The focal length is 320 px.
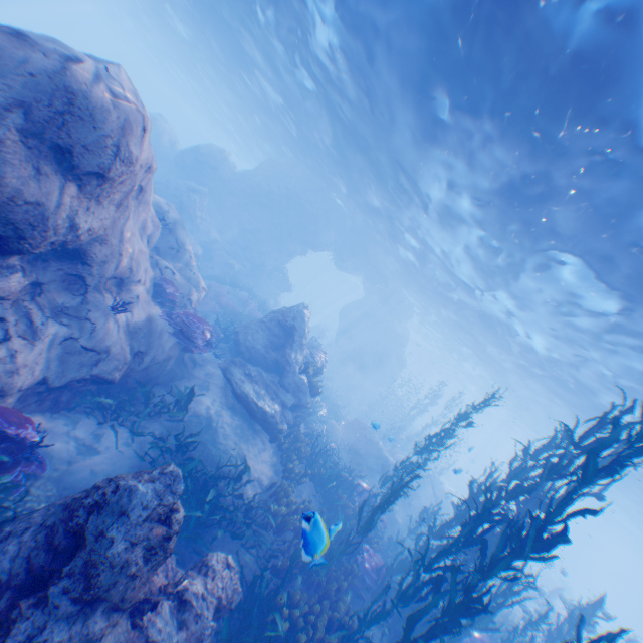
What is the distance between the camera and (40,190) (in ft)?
16.2

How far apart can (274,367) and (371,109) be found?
39.1 ft

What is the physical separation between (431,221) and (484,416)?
58893mm

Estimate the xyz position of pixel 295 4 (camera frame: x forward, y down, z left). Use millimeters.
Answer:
(12477, -12301, 994)

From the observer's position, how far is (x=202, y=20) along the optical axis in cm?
2103

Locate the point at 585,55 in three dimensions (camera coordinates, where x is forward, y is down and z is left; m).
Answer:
(6.60, -5.46, -5.42)

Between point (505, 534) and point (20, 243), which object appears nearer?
point (20, 243)

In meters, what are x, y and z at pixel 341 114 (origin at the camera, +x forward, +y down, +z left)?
(16.27, -10.50, -0.99)

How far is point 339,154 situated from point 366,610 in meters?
21.5

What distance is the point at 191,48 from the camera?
27.8 m

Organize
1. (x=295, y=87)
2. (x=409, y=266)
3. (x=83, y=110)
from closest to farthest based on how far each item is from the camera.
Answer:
(x=83, y=110)
(x=295, y=87)
(x=409, y=266)

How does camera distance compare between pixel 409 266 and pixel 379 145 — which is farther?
pixel 409 266

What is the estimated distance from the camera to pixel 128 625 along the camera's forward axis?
395cm

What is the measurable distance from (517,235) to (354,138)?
32.2ft

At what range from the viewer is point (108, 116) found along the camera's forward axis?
17.5 ft

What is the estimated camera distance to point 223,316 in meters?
19.8

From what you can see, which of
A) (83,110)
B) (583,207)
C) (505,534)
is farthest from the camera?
(583,207)

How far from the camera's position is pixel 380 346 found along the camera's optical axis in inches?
1442

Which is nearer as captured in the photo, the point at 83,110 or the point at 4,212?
the point at 4,212

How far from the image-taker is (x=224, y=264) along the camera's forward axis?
24.2 meters

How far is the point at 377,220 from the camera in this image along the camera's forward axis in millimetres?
24375

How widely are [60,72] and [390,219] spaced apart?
1970 centimetres

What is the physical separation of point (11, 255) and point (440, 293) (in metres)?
25.5
